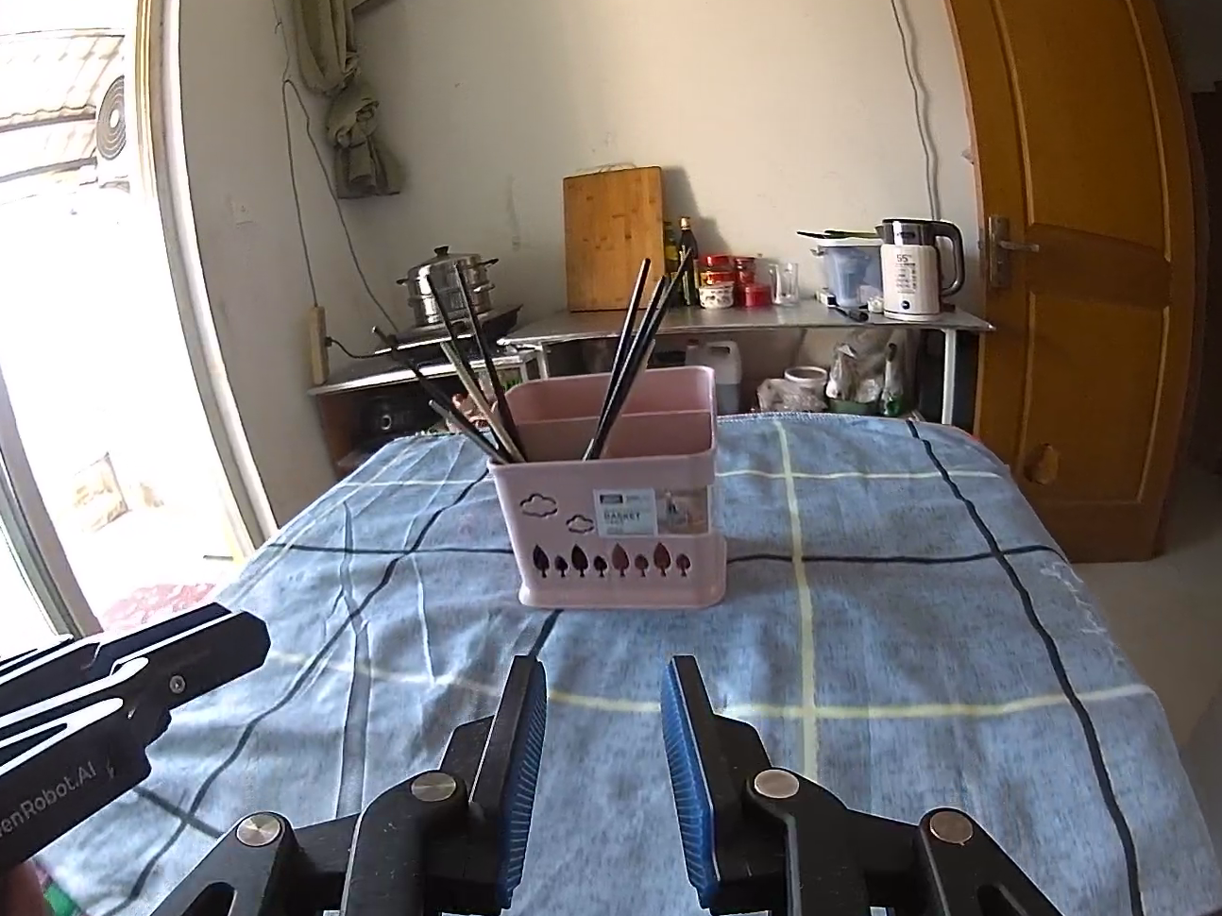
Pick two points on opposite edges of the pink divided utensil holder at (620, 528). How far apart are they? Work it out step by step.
True size ≈ 13.9 cm
Edges: (500, 501), (713, 486)
Size in pixels = √((713 - 500)² + (501 - 486)²) = 214 px
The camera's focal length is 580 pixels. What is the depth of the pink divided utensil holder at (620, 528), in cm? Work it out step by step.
Distance = focal length · true size / size in pixels = 580 · 13.9 / 214 = 37.7 cm
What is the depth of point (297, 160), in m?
1.335
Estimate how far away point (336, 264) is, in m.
1.587
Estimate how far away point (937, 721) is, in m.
0.256
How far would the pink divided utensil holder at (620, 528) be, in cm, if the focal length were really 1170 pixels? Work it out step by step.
Distance = focal length · true size / size in pixels = 1170 · 13.9 / 214 = 76.0 cm
